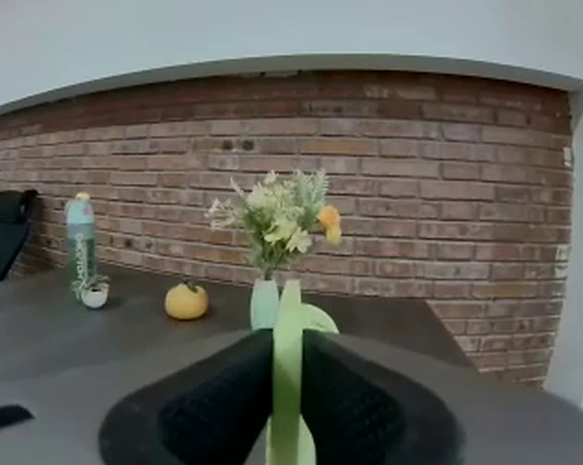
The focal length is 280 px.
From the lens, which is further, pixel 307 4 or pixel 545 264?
pixel 545 264

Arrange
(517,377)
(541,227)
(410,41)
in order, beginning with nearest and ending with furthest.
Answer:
(410,41) → (541,227) → (517,377)

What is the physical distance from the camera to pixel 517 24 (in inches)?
20.71

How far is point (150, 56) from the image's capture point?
0.725 meters

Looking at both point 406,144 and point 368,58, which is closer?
point 368,58

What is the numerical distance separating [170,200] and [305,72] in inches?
24.36

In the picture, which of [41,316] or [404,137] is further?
[404,137]

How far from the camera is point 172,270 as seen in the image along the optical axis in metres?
0.938

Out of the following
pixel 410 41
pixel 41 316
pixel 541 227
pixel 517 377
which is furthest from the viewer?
pixel 517 377

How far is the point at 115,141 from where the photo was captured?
3.060 feet

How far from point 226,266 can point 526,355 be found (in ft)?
3.476

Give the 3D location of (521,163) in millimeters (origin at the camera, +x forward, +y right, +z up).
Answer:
(699, 711, 194)

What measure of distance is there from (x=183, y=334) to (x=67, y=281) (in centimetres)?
50.9

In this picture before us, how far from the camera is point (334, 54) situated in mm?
638

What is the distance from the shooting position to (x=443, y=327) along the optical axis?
608 millimetres

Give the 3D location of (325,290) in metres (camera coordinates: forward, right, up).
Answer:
(0.849, 0.103, -0.179)

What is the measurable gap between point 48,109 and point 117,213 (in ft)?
2.296

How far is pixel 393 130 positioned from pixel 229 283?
70.0 cm

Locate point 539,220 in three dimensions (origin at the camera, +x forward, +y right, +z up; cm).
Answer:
(70.9, 77.8, 1.5)

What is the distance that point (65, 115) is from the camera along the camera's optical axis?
97.4 cm

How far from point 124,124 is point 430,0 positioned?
1114mm

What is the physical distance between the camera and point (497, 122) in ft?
2.290

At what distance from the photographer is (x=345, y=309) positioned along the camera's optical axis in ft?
2.396
